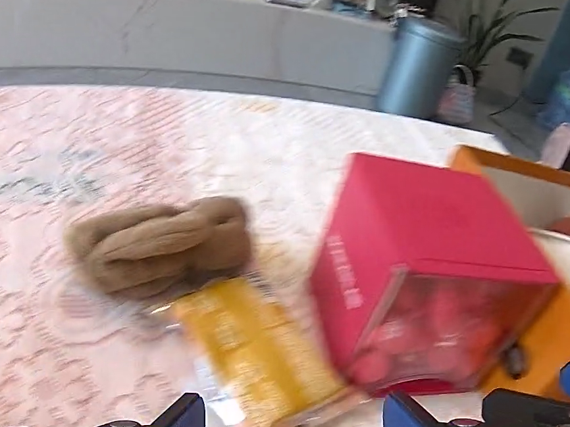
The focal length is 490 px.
To reach the orange box seen at 542,195, does the brown plush toy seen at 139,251 need to go left or right, judging by the image?
Answer: Right
In the image, does the orange box seen at 542,195 appear up or down from the red box seen at 428,277?
Answer: Up
Quick one: is the orange box seen at 542,195 farther from the lens than the red box seen at 428,277, or closer?
Answer: Farther
